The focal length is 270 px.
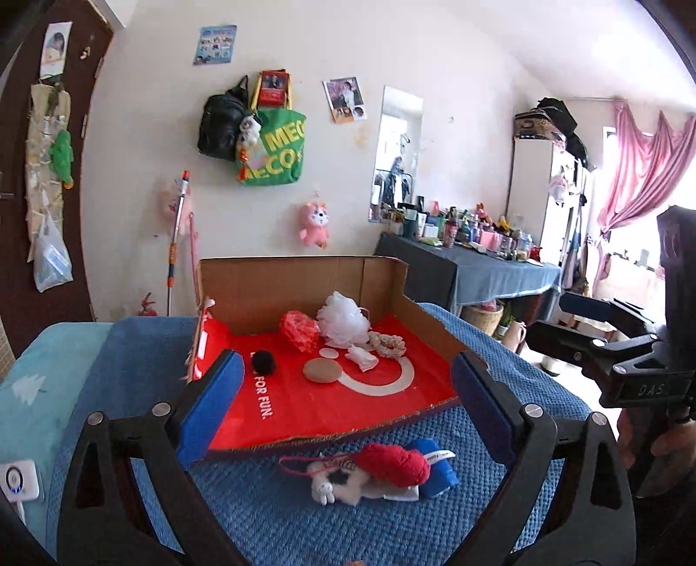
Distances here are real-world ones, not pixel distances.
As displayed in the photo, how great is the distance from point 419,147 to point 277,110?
93.3cm

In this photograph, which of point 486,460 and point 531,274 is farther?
point 531,274

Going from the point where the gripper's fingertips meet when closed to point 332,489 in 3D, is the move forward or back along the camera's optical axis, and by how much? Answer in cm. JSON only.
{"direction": "forward", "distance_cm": 5.9}

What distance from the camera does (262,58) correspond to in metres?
1.028

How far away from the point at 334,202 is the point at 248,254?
55.8 centimetres

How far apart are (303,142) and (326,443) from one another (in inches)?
50.59

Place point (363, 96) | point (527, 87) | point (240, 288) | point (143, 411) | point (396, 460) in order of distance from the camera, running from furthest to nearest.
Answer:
point (527, 87), point (363, 96), point (240, 288), point (143, 411), point (396, 460)

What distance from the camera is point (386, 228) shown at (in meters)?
1.645

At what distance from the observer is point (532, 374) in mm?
390

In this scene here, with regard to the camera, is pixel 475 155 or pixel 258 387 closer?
pixel 258 387

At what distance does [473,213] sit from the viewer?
1.786 m

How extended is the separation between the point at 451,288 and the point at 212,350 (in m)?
0.972

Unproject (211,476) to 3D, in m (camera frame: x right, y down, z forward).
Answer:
(-0.131, 0.194, 0.185)

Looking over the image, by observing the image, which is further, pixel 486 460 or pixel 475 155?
pixel 475 155

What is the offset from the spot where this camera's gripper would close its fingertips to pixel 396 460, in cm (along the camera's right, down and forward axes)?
(4.8, 13.6, 7.6)

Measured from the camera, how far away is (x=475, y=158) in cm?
173.0

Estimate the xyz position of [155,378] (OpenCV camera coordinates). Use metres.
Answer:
(-0.268, 0.142, 0.290)

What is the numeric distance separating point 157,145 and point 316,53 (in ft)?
3.261

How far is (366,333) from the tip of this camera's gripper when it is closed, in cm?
31.9

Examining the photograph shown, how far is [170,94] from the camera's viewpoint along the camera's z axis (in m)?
0.923

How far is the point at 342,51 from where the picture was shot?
115.6 cm

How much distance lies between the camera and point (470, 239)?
1.593 metres

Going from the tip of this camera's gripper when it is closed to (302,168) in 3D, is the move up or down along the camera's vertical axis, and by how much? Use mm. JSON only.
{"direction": "up", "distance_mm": 585}

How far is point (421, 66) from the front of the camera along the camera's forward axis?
1.344 m

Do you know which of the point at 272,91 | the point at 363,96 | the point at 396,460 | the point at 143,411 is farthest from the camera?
the point at 363,96

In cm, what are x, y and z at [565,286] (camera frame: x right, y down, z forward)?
(200.0, 7.9, 182.9)

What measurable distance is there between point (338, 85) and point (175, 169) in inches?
38.97
